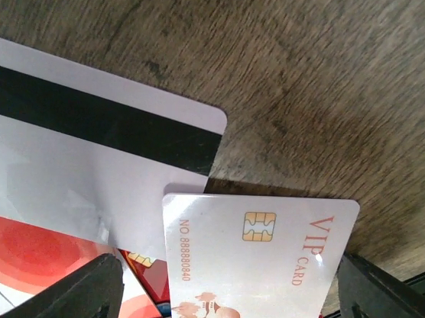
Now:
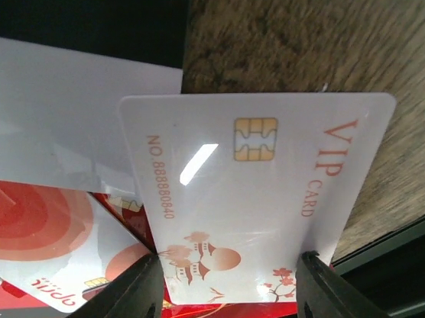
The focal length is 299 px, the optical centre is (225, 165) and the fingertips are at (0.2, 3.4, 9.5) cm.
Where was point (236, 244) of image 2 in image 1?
[237, 305]
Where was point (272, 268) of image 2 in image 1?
out of view
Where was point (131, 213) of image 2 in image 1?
[143, 267]
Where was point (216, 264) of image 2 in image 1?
out of view
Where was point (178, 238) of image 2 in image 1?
[190, 296]
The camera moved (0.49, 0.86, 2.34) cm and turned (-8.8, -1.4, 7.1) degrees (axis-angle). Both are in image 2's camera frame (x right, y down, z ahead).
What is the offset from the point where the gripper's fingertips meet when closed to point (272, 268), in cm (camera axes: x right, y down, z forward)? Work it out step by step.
In image 1: out of view, so can't triangulate
Estimated depth ≈ 9.4 cm
Right of the camera = (x - centre x) · depth / focal length = (272 - 225) · 9.4 / 299 = 1.5 cm
Down from the camera = (y - centre y) · depth / focal length = (268 - 165) · 9.4 / 299 = 3.2 cm
Offset = (right, down, depth) - fingertips = (1.5, 3.2, 9.4) - (0.2, 3.4, 9.5) = (1.3, -0.2, -0.1) cm
Between the fingers? yes
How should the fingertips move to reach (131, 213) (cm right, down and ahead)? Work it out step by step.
In image 1: (143, 267)
Lens distortion: small
Without the rotation = (143, 267) rotated by (8.8, 1.4, -7.1) degrees = (164, 226)
Disparity in x = 164 - 131 = 33 px
Pixels from centre = 164 - 225 = -61 px
Depth = (focal length · move right - pixels from centre · move ahead) / disparity = (299 · 0.49 - (-61) · 2.34) / 33 = (146.51 - (-142.74)) / 33 = 289.25 / 33 = 8.8 cm
Right of the camera = (x - centre x) · depth / focal length = (131 - 225) · 8.8 / 299 = -2.8 cm
Down from the camera = (y - centre y) · depth / focal length = (213 - 165) · 8.8 / 299 = 1.4 cm
Offset = (right, down, depth) - fingertips = (-2.8, 1.4, 8.8) - (0.2, 3.4, 9.5) = (-3.0, -2.0, -0.7) cm
Between the fingers? no
